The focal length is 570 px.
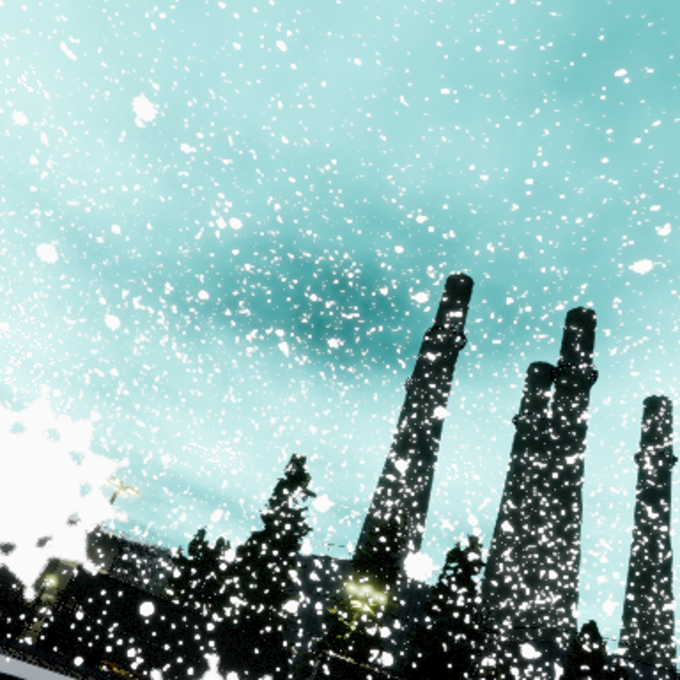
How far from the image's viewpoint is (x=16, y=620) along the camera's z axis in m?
23.4

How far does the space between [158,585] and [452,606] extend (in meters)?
25.2

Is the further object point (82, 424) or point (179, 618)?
point (179, 618)

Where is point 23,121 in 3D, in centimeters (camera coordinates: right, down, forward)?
(-379, -252, 684)

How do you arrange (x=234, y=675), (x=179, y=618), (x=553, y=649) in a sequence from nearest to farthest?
(x=234, y=675), (x=179, y=618), (x=553, y=649)

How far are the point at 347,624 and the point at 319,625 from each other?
25.7 feet

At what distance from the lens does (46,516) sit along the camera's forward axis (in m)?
0.33

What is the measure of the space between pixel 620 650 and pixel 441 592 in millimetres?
27712

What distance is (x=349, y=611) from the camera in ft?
117

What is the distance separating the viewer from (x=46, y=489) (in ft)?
1.10

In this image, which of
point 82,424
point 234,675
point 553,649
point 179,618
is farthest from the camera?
point 553,649

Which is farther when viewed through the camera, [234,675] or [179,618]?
[179,618]

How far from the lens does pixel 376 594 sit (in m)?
34.9

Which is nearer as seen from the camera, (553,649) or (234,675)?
(234,675)

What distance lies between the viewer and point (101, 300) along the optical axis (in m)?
5.47

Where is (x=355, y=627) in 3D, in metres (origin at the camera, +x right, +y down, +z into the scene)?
(0.84, 18.62, 34.21)

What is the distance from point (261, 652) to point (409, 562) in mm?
30204

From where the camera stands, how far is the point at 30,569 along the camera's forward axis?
312 mm

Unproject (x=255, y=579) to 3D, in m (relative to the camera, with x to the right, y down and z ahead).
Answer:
(-6.44, 18.16, 39.82)

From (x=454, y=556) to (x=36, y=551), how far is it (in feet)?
142

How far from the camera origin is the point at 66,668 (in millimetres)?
21168

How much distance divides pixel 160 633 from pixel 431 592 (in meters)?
23.4

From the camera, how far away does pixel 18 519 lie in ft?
1.05
